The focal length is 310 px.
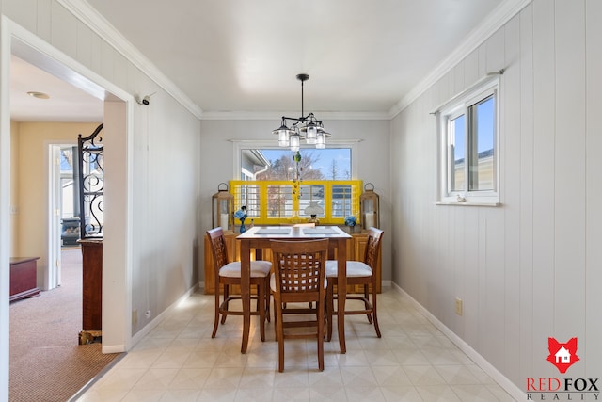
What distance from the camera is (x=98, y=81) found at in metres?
2.17

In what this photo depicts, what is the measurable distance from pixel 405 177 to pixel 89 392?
3.62 m

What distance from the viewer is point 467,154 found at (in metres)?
2.62

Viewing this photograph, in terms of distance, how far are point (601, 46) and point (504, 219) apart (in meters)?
1.02

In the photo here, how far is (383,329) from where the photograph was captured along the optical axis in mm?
2971

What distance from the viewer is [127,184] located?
2.50m

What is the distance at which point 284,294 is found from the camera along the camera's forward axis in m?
2.33

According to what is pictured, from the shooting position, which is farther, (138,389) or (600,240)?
(138,389)

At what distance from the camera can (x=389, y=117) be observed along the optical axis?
4.43 m

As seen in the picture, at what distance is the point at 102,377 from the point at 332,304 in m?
1.79

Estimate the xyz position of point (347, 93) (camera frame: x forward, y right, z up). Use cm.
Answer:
(369, 55, 127)

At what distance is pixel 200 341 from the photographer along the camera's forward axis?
2.73m

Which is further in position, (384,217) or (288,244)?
(384,217)

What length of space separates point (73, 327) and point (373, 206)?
3755mm

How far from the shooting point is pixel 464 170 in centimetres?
267

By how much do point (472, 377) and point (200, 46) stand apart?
10.5ft

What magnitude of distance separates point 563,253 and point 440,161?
5.11 ft

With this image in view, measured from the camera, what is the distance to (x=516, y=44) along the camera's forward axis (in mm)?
1918

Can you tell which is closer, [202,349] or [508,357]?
[508,357]

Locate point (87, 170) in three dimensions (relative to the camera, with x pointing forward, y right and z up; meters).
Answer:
(5.16, -3.55, 0.50)

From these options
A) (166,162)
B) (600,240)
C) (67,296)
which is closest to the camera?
(600,240)

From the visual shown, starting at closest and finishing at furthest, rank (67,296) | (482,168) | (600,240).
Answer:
(600,240) → (482,168) → (67,296)

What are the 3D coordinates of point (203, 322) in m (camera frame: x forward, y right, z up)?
(3.16, -0.99, -1.23)
